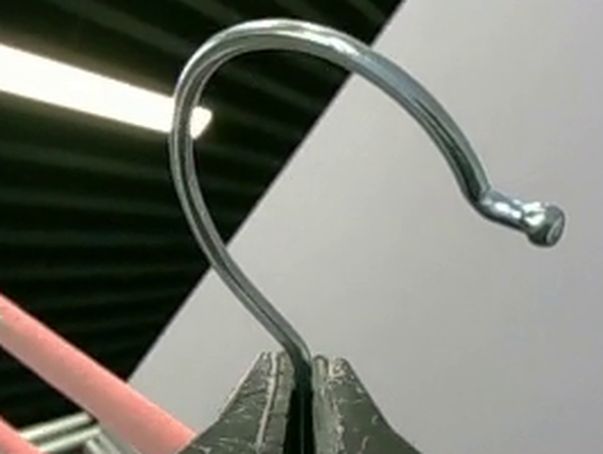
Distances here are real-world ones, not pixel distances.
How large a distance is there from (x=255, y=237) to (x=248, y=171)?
9.539 ft

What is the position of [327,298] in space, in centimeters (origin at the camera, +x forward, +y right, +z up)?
(79.5, 2.3, -6.4)

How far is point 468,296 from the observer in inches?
29.34

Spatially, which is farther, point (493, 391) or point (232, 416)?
point (493, 391)

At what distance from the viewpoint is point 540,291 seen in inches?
28.41

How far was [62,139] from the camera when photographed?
261.2 centimetres

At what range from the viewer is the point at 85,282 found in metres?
3.177

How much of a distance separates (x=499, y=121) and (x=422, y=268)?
0.138 metres

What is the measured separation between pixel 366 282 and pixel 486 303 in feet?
0.349

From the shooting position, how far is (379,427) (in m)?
0.108

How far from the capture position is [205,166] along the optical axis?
341.1 cm

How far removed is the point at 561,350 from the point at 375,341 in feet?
0.516

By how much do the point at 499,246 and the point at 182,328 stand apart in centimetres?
31.6

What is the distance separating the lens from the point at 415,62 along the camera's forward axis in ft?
2.515

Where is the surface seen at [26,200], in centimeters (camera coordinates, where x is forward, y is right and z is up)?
(261.3, -80.4, 7.5)

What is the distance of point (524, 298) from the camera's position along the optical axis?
0.727 metres

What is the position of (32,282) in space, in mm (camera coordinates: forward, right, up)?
(2925, -880, -183)

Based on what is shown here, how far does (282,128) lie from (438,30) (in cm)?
293.1

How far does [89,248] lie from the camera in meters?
3.055
